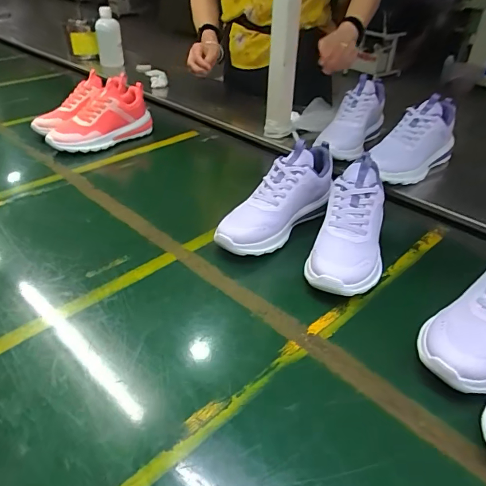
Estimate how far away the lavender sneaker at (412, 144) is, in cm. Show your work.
Opposite edges: (378, 169), (456, 110)
Real size parallel to the image plane ≈ 18.6 cm
Apparent size = √((456 − 378)² + (169 − 110)²) = 98 px
Focal length ≈ 430 px
Distance = focal length × real size ÷ apparent size = 430 × 18.6 ÷ 98 = 81.6 cm
